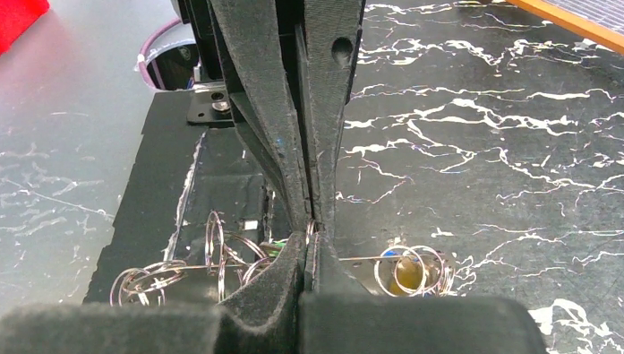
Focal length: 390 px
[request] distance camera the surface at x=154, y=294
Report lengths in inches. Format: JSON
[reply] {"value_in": 10.8}
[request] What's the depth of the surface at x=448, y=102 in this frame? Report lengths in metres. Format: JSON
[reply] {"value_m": 0.387}
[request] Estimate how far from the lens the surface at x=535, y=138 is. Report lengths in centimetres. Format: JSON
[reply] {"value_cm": 34.9}
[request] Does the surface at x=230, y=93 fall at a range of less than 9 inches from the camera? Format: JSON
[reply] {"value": true}
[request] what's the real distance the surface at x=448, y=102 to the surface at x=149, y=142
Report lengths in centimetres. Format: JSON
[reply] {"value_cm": 29.4}
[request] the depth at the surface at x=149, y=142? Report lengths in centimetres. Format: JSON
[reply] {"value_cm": 37.4}
